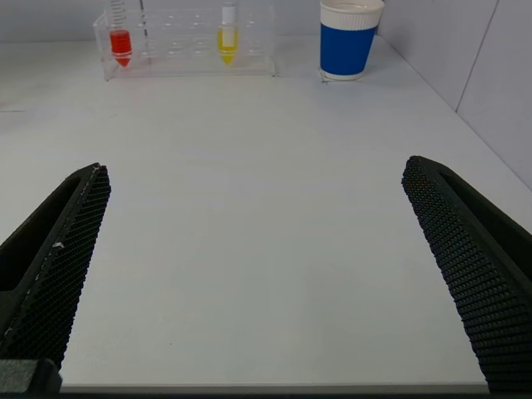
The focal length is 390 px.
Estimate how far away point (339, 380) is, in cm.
21.0
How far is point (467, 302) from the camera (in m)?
0.091
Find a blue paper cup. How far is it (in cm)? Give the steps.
Pixel: (350, 14)
Opposite edges: (321, 37), (373, 37)
Size in pixels = 373 - 321 = 52 px
True size ~ 6.3 cm
Distance = focal length * true size / size in pixels = 390 * 6.3 / 52 = 47.2 cm
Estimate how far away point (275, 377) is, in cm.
21.3
